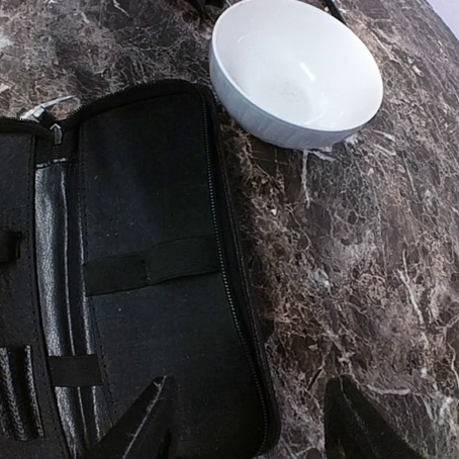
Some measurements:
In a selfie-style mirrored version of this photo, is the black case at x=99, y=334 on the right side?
Yes.

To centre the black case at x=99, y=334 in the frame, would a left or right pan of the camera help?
Left.

